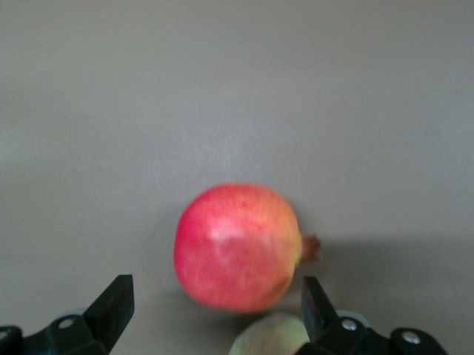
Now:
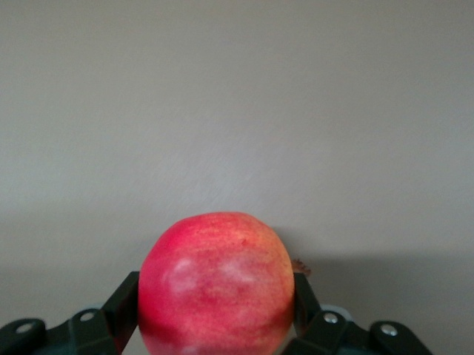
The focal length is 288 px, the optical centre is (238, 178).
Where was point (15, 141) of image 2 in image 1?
[36, 78]
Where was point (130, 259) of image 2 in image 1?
[159, 186]
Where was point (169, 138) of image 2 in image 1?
[193, 70]
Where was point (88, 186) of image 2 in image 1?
[113, 118]
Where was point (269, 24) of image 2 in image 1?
out of view
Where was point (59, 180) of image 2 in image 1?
[84, 115]
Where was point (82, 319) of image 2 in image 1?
on the gripper
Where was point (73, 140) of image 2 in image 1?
[96, 75]
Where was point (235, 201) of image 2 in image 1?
[260, 128]
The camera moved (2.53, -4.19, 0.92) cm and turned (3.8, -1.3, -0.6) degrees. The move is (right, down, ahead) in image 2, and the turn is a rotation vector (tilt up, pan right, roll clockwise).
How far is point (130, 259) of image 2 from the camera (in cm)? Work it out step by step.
Match in image 1: (159, 186)
Lens distortion: small
Without the rotation = (159, 186) rotated by (-3.8, 1.3, 0.6) degrees = (166, 204)
Disparity in y = 204 - 259 = -55 px
Pixels from centre = 204 - 178 = 26 px
Depth = (focal length * move down - pixels from centre * move ahead) / disparity = (288 * (-4.19) - 26 * 0.92) / (-55) = (-1206.72 - 23.92) / (-55) = -1230.64 / (-55) = 22.4 cm
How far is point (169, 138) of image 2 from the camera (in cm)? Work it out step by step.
Match in image 1: (193, 70)
Lens distortion: small
Without the rotation = (193, 70) rotated by (-3.8, 1.3, 0.6) degrees = (202, 91)
Disparity in y = 91 - 138 = -47 px
Pixels from centre = 91 - 178 = -87 px
Depth = (focal length * move down - pixels from centre * move ahead) / disparity = (288 * (-4.19) - (-87) * 0.92) / (-47) = (-1206.72 - (-80.04)) / (-47) = -1126.68 / (-47) = 24.0 cm
